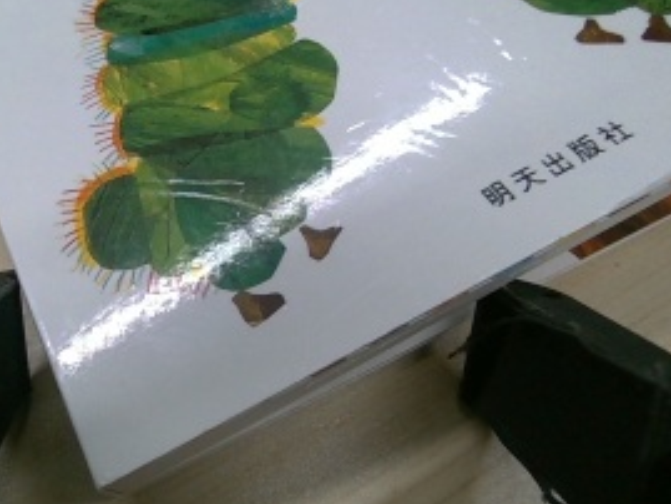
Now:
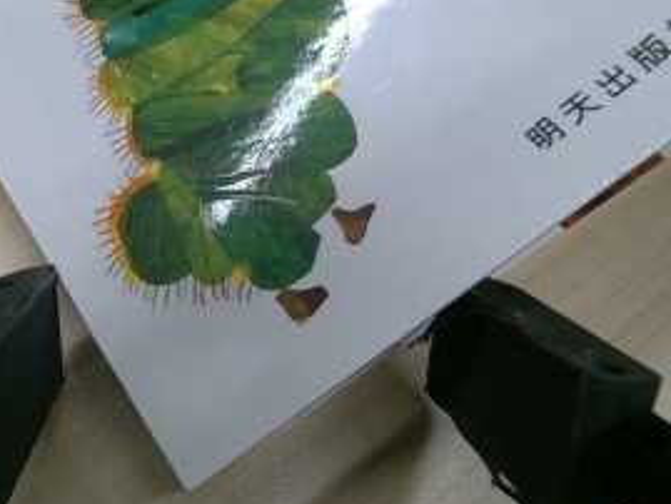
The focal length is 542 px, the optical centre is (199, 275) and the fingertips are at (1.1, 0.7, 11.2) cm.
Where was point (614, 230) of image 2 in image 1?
[636, 257]
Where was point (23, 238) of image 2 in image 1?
out of view
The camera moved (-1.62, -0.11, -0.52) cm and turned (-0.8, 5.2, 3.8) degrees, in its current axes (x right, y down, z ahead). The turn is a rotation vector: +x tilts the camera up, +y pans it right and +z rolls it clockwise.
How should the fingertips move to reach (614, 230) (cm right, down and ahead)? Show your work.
Same point in image 1: (636, 257)
Lens distortion: small
Without the rotation = (636, 257) rotated by (0.8, -5.2, -3.8) degrees = (558, 225)
Parallax in x = 558 − 614 = -56 px
Pixels from centre = 558 − 199 = 359 px
Depth = (focal length × move right − pixels from centre × move ahead) / parallax = (542 × (-1.62) − 359 × (-0.52)) / (-56) = (-878.04 − (-186.68)) / (-56) = -691.36 / (-56) = 12.3 cm
Right of the camera = (x − centre x) × depth / focal length = (614 − 199) × 12.3 / 542 = 9.4 cm
Down from the camera = (y − centre y) × depth / focal length = (230 − 275) × 12.3 / 542 = -1.0 cm
From the fingertips = (right, down, depth) − fingertips = (9.4, -1.0, 12.3) − (1.1, 0.7, 11.2) = (8.3, -1.7, 1.1) cm
Is that point where the fingertips would close? no
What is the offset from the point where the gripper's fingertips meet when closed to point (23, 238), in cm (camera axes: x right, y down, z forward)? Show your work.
Same point in image 1: out of view, so can't triangulate
Estimated depth ≈ 11.8 cm
Right of the camera = (x − centre x) × depth / focal length = (23 − 199) × 11.8 / 542 = -3.8 cm
Down from the camera = (y − centre y) × depth / focal length = (238 − 275) × 11.8 / 542 = -0.8 cm
From the fingertips = (right, down, depth) − fingertips = (-3.8, -0.8, 11.8) − (1.1, 0.7, 11.2) = (-4.9, -1.5, 0.6) cm
Is that point where the fingertips would close? maybe
